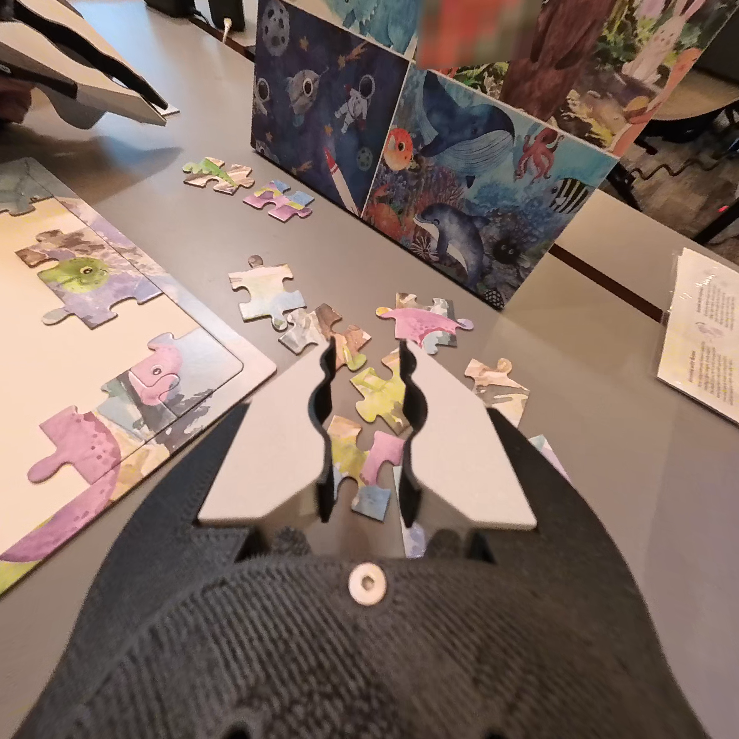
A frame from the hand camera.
**Question:** What is the distance between pixel (x=171, y=447) and pixel (x=612, y=448), measured point to point, in cm? Reply in plain English.
**Answer:** In the real scene, pixel (x=171, y=447) and pixel (x=612, y=448) are separated by 27.0 centimeters, point to point.

**Question:** What is the distance between pixel (x=681, y=42) and pixel (x=544, y=435), measured point to point, in cm? Reply in plain English.
**Answer:** In the real scene, pixel (x=681, y=42) and pixel (x=544, y=435) are separated by 21.0 centimeters, point to point.

**Question:** What is the distance between pixel (x=713, y=436) and pixel (x=63, y=393), measured point to point, in cm? Reply in plain English.
**Answer:** In the real scene, pixel (x=713, y=436) and pixel (x=63, y=393) are separated by 41.9 centimeters, point to point.

